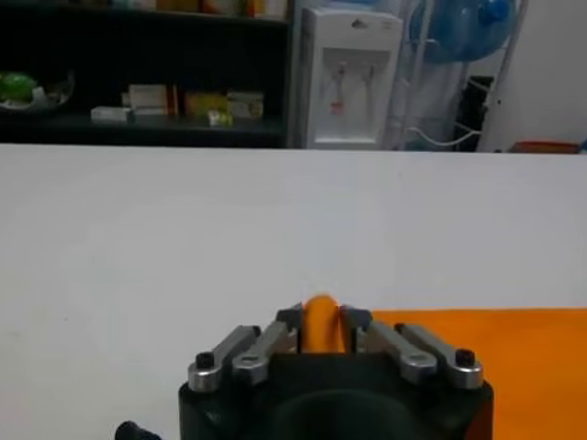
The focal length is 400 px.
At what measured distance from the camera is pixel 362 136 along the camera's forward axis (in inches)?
58.01

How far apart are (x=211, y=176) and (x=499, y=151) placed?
190.4 cm

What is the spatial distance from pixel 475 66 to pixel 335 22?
2.641 ft

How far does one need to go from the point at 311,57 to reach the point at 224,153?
1004 millimetres

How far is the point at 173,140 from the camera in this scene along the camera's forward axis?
156.5 centimetres

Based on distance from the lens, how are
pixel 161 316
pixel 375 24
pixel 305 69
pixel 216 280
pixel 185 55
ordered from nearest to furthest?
pixel 161 316, pixel 216 280, pixel 375 24, pixel 305 69, pixel 185 55

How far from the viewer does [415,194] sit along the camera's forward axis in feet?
1.218

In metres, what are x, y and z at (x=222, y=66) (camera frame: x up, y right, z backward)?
(0.623, -0.287, -1.615)

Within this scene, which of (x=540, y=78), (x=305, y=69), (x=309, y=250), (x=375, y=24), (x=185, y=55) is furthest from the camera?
(x=540, y=78)

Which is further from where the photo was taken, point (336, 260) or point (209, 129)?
point (209, 129)

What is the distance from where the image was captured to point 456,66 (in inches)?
67.08

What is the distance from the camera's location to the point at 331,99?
4.542 feet

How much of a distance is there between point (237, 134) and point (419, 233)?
1237 mm

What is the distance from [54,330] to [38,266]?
2.52 inches

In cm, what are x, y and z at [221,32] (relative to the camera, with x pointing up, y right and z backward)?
(72.8, -28.0, -154.9)

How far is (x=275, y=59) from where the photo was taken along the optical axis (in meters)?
1.618

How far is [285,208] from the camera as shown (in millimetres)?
332

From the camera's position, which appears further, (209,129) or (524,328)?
(209,129)

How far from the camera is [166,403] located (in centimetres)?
17.6

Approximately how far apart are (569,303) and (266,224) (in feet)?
0.707

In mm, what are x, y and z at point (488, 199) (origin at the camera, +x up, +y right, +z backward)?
(20, 185, -371)

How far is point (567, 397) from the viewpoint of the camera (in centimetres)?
18.8

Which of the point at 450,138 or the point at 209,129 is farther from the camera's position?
the point at 450,138
